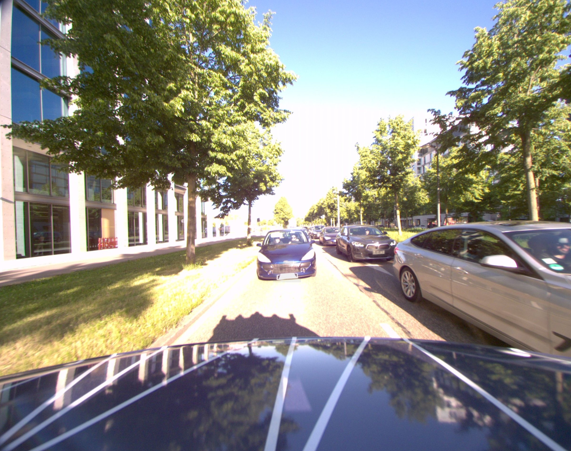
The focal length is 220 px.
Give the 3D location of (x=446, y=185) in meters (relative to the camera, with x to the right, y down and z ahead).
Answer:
(19.98, -4.89, 25.95)

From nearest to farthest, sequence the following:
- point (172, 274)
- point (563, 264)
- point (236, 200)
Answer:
point (563, 264), point (172, 274), point (236, 200)

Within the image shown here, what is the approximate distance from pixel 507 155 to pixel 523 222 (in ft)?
156

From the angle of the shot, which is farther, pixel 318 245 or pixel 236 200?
pixel 318 245

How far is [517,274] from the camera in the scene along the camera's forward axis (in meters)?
2.04

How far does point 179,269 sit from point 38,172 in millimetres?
16772

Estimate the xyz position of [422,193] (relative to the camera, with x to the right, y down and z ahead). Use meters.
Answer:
(24.75, -5.83, 37.92)

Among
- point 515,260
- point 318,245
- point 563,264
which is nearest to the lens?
point 515,260

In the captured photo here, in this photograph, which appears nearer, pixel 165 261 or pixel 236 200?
pixel 165 261

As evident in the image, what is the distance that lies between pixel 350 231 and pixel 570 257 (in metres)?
7.75

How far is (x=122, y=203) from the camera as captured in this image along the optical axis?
18.9m

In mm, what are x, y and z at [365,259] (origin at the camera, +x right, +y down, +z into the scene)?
(2996, 1247, 7856)

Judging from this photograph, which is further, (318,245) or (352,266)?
(318,245)

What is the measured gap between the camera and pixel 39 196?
1477 cm

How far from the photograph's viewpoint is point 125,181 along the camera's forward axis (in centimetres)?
838

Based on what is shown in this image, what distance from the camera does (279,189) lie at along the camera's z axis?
16.9m

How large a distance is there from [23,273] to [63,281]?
9.90 ft

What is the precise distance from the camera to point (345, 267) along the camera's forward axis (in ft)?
26.9

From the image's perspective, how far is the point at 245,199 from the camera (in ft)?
59.9

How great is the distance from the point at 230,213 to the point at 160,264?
8.33m

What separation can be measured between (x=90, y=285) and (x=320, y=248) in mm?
11670

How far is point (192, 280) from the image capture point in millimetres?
6871

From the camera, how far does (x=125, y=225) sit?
1914cm
